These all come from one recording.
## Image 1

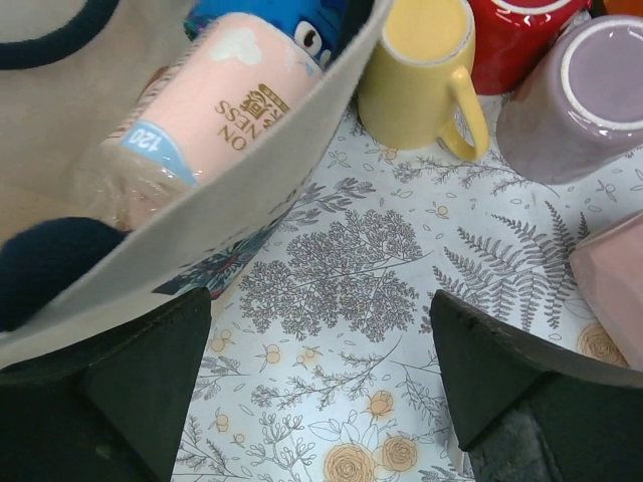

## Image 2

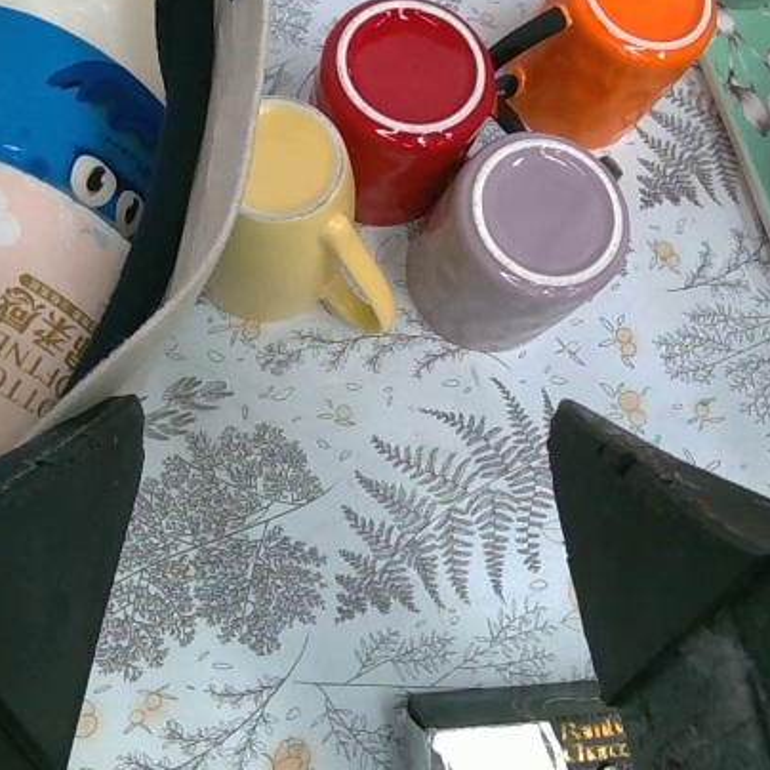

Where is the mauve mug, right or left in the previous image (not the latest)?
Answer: Right
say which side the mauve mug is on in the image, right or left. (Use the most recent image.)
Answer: Right
